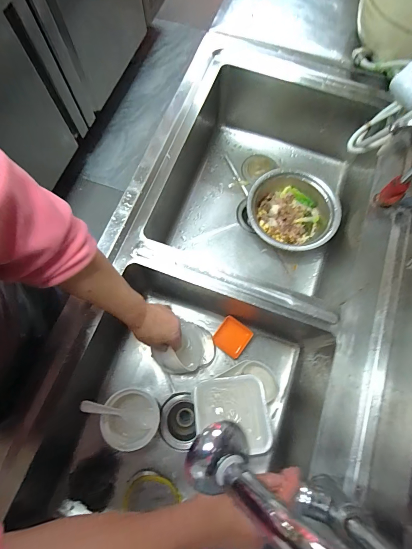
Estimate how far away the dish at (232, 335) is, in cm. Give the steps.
Opposite edges: (242, 323), (222, 351)
True size: about 8.2 cm
Size in pixels = sqrt((242 - 222)^2 + (351 - 323)^2) = 34 px
Focal length: about 300 px
Distance = focal length * true size / size in pixels = 300 * 8.2 / 34 = 72.4 cm
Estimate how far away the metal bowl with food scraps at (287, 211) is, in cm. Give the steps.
Opposite edges: (246, 210), (341, 210)
True size: about 25.1 cm
Size in pixels = 341 - 246 = 95 px
Distance = focal length * true size / size in pixels = 300 * 25.1 / 95 = 79.3 cm
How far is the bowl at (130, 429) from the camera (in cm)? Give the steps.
Opposite edges: (129, 388), (129, 452)
True size: about 13.6 cm
Size in pixels = 452 - 388 = 64 px
Distance = focal length * true size / size in pixels = 300 * 13.6 / 64 = 63.8 cm
